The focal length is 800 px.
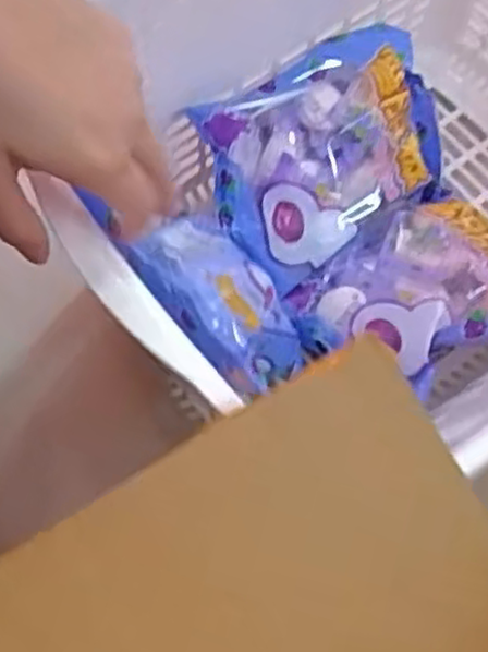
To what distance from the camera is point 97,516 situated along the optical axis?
298 millimetres

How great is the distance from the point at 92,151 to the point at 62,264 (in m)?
0.303

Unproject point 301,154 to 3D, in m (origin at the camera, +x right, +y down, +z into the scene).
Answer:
(0.038, -0.118, 0.555)

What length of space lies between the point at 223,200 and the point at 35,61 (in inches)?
11.25

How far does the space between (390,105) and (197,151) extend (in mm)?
137

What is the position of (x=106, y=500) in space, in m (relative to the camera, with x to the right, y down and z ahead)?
(-0.053, 0.066, 0.299)

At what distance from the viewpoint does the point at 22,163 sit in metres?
0.297

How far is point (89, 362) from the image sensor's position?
588 mm

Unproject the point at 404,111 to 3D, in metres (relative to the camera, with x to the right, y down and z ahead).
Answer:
(0.110, -0.149, 0.570)

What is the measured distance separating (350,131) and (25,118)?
31.6cm

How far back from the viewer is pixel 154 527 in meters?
0.301

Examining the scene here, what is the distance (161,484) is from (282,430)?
0.051 metres

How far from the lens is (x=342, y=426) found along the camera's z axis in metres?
0.311

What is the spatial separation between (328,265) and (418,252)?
0.062m

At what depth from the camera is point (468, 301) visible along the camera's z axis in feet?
1.733

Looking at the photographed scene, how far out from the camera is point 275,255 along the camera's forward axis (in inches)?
22.07

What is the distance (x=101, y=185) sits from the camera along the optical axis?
31.2cm

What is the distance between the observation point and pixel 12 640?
0.284m
